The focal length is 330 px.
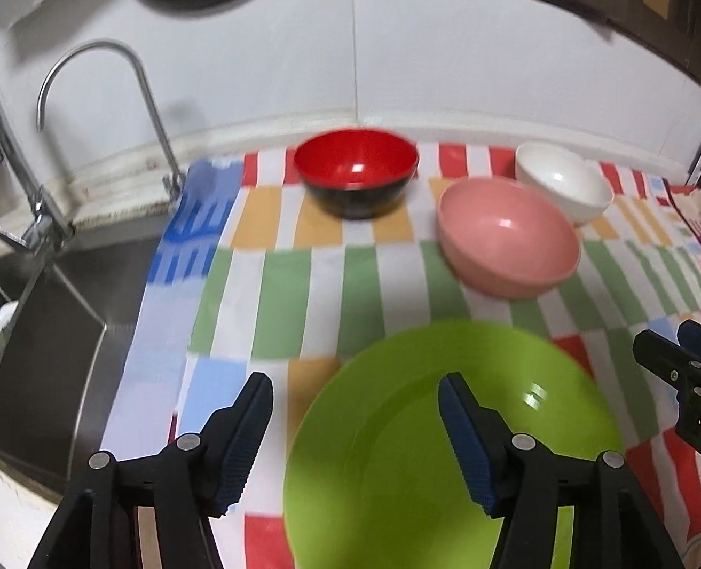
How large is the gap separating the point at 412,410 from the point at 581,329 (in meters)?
0.163

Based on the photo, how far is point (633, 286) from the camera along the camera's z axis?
0.801 feet

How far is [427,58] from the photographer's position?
0.311 meters

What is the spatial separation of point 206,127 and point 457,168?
0.322 metres

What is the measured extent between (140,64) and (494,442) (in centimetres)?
37.5

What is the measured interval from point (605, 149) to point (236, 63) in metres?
0.535

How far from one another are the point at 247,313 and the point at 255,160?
0.704 ft

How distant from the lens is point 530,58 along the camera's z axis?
29.4 centimetres

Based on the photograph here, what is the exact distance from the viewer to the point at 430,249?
280mm

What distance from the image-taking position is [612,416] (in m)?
0.151

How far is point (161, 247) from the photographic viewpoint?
0.302 m

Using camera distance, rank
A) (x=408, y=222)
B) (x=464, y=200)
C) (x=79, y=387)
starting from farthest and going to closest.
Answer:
(x=79, y=387) > (x=408, y=222) > (x=464, y=200)

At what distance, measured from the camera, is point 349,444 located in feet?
0.542

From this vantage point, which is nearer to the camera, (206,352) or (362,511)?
(362,511)

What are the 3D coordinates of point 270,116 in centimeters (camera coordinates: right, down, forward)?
(-9.9, -21.0, 36.3)

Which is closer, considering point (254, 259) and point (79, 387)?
point (254, 259)

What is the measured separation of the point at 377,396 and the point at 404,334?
0.043 m

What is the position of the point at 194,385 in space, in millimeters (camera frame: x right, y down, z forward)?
(-107, 68, 199)

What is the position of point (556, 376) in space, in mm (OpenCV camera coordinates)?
(135, 59, 178)

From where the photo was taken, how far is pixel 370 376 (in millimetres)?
187

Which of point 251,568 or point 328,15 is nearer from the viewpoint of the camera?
point 251,568

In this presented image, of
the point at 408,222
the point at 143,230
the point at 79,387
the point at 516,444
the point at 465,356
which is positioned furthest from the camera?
the point at 79,387

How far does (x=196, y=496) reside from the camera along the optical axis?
55 mm
